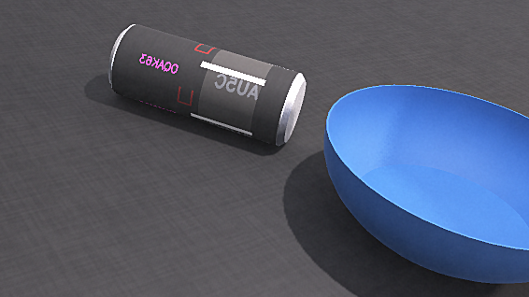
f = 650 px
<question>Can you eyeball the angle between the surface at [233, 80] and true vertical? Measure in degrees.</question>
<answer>Approximately 44°.</answer>
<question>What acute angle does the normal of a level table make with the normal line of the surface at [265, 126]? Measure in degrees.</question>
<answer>Approximately 82°.</answer>
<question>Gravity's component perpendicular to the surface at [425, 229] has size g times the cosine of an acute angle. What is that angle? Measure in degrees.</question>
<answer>Approximately 86°.</answer>
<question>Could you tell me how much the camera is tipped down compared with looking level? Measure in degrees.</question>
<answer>Approximately 31°.</answer>
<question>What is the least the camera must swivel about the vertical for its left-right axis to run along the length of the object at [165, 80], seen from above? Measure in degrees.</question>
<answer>Approximately 17°.</answer>
